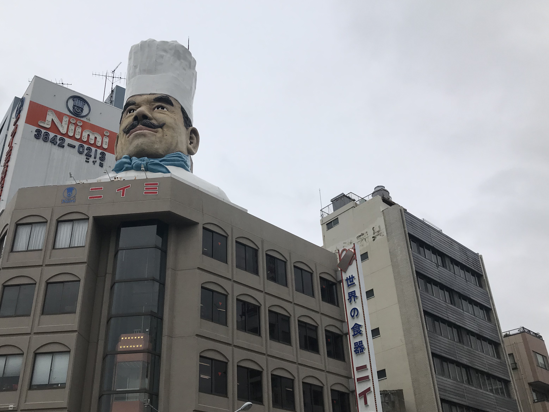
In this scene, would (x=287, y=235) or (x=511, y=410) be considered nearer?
(x=287, y=235)

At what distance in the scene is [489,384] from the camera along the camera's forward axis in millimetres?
53718

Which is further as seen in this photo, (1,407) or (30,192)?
(30,192)

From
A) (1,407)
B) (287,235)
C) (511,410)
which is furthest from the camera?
(511,410)

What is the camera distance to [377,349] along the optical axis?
50567mm

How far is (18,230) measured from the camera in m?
35.5

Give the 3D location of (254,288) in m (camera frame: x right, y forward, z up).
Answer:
(-1.28, 38.51, -5.20)

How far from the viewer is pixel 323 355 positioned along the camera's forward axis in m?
40.5

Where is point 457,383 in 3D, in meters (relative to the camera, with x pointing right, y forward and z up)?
(14.48, 48.99, -14.03)

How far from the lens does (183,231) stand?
36707 millimetres

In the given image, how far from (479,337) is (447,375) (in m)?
9.04

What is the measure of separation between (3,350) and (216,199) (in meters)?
15.3

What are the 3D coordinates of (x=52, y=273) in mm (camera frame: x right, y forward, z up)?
(-12417, 33603, -3786)

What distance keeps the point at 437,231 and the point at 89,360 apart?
3622 centimetres

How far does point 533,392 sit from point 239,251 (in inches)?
1564

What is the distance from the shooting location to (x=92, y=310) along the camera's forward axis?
33.7 metres

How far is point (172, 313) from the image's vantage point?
3366 cm

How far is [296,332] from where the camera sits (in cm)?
3951

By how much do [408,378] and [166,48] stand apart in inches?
1231

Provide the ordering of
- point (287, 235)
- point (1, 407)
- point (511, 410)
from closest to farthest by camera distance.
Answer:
1. point (1, 407)
2. point (287, 235)
3. point (511, 410)

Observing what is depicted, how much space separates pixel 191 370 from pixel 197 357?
2.70ft

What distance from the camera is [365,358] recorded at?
39906 millimetres
